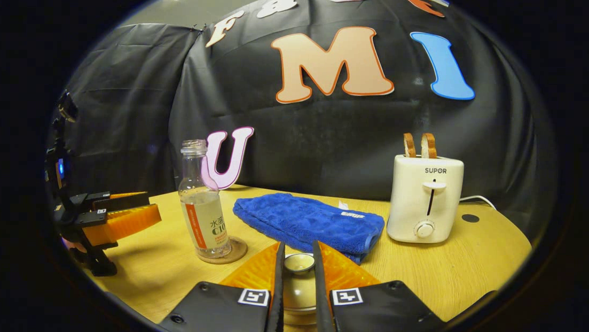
depth to the spot at pixel x=190, y=282	15.0cm.
the white toaster seen at x=426, y=200 depth	21.2cm.
the folded blue towel seen at x=306, y=218 range from camera	33.9cm.
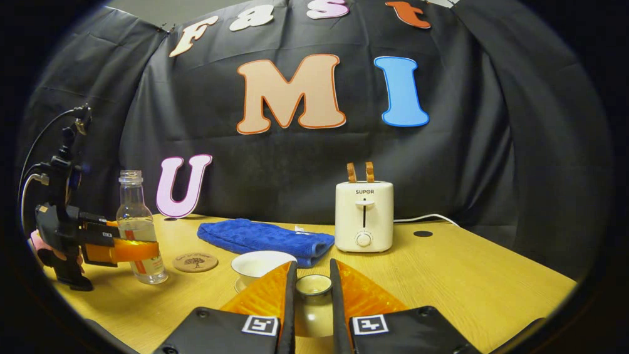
depth to the teacup lid seen at x=314, y=314	9.5cm.
the cork coaster seen at x=196, y=262 depth	31.2cm.
the white toaster seen at x=363, y=215 range from camera	40.2cm.
